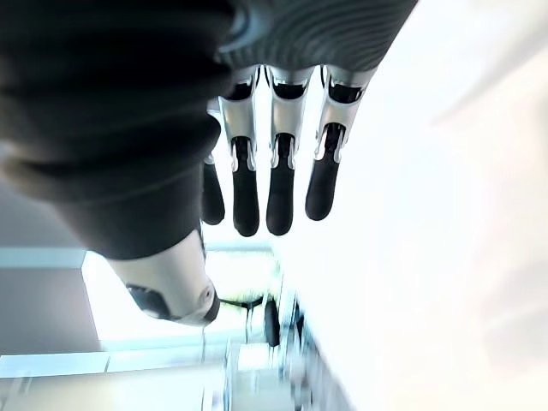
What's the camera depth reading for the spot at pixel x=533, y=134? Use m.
about 0.166 meters
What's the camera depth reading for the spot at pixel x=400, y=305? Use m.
about 0.320 meters
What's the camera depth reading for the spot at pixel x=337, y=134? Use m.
about 0.131 meters
